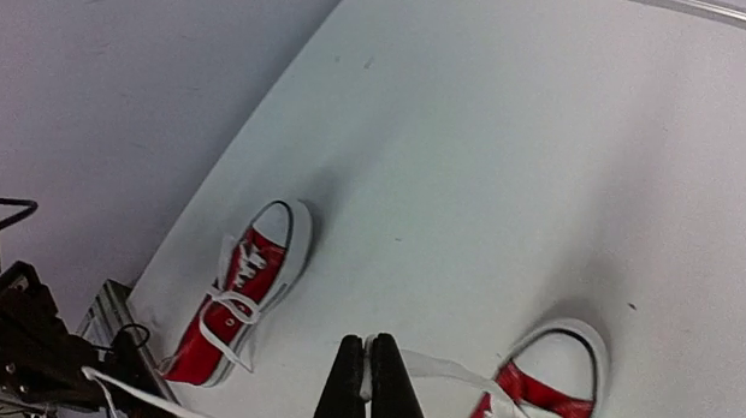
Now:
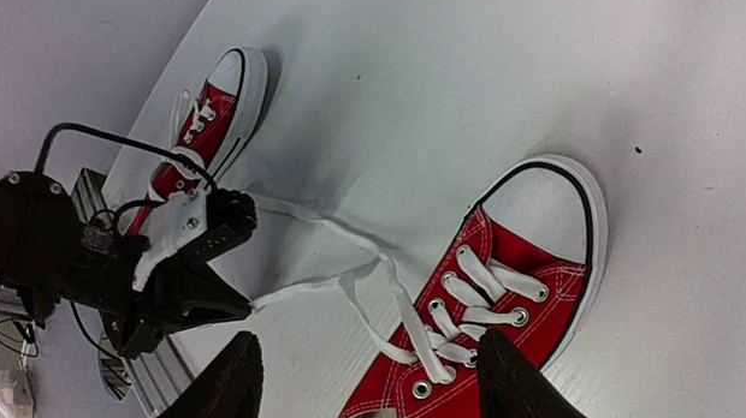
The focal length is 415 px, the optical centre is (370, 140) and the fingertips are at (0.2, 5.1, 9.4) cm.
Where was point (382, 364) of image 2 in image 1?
out of view
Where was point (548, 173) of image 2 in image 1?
[564, 337]
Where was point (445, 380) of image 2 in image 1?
out of view
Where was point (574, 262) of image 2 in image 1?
[583, 400]
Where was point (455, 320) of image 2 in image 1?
out of view
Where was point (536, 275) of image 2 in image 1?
[555, 410]
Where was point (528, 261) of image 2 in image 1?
[550, 400]
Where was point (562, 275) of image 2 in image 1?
[575, 409]
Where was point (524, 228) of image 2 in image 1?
[546, 378]
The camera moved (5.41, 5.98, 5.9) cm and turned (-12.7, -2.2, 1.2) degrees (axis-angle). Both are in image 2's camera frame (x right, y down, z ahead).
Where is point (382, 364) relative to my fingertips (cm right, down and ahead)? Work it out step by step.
Same point in image 1: out of view, so can't triangulate
Depth by eye ~ 20.7 cm
Right of the camera ~ 0.7 cm
Down from the camera ~ 12.5 cm
Offset = (right, down, depth) - fingertips = (0.7, 12.5, 20.7) - (0.2, 5.1, 9.4) = (0.5, 7.4, 11.3) cm
Between the fingers? no
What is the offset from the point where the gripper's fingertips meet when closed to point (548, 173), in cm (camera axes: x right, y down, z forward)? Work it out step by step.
Same point in image 1: (564, 337)
Lens distortion: too large to triangulate
Depth by eye ~ 20.2 cm
Right of the camera ~ 9.2 cm
Down from the camera ~ 1.7 cm
Offset = (right, down, depth) - fingertips = (9.2, 1.7, 20.2) - (0.2, 5.1, 9.4) = (9.0, -3.4, 10.8) cm
Between the fingers? no
